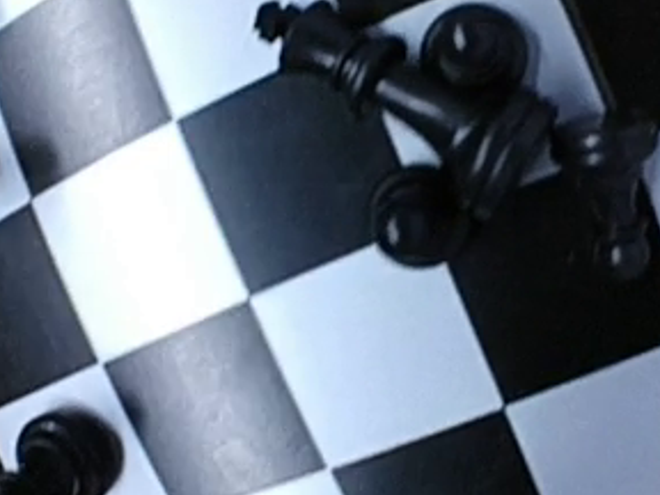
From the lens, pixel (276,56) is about 12.0 cm away.
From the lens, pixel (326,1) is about 11.0 cm away.
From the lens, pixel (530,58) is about 11.2 cm away.
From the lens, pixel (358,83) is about 10.6 cm away.
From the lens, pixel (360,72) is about 10.6 cm away.
